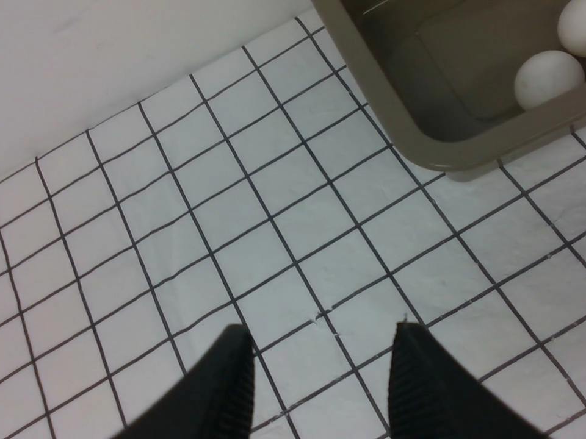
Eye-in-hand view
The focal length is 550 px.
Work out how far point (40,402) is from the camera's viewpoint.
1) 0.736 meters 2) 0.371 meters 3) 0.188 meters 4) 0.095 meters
2)
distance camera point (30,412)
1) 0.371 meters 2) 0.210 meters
1)
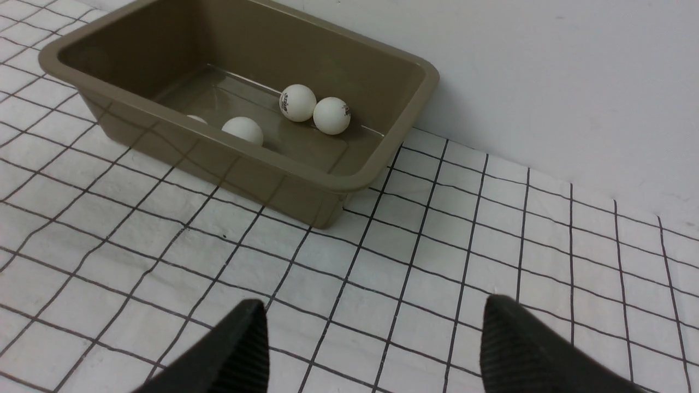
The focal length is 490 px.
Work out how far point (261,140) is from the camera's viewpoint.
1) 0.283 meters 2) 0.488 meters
2)
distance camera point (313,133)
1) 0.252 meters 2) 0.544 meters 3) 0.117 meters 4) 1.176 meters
2)
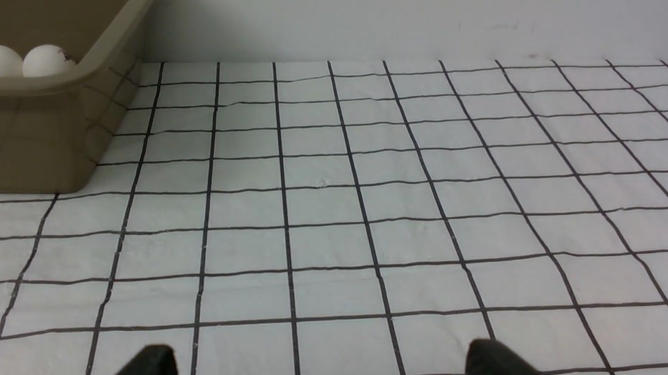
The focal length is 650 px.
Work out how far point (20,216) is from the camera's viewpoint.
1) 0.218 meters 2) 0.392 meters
2)
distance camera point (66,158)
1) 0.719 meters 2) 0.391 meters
2)
